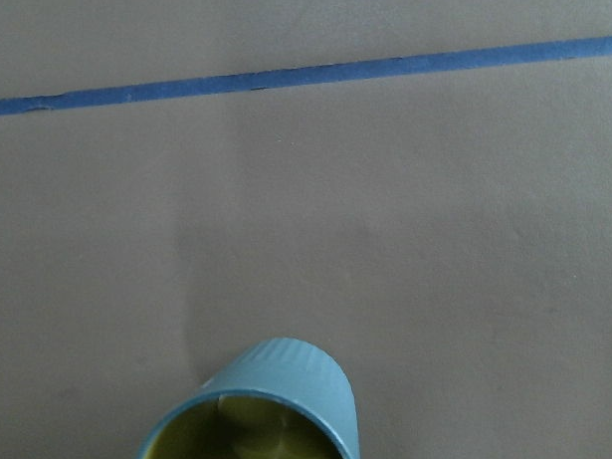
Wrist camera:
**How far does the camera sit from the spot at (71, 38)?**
Approx. 27.5 centimeters.

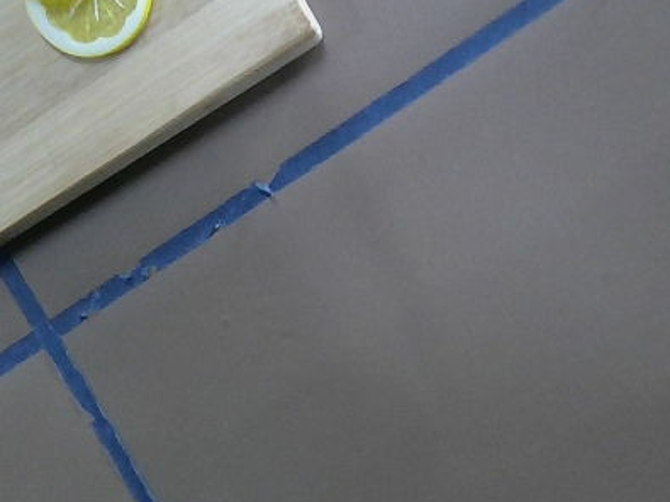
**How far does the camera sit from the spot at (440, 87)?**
Approx. 34.5 centimeters.

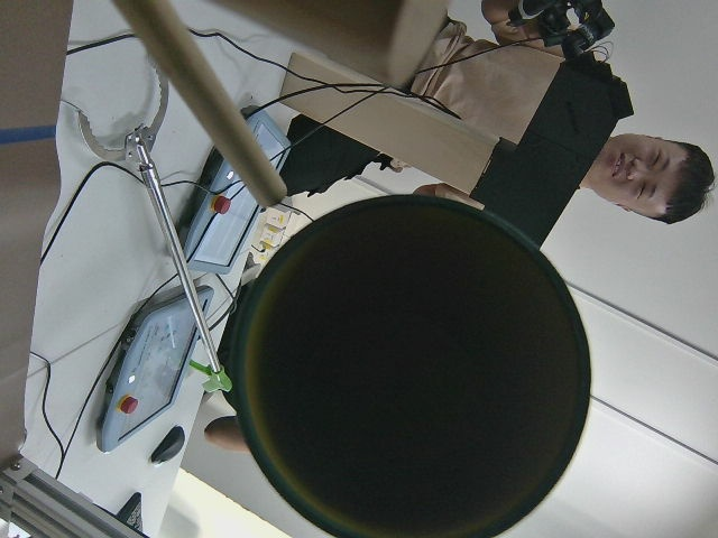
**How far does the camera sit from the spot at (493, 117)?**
Approx. 136.0 centimeters.

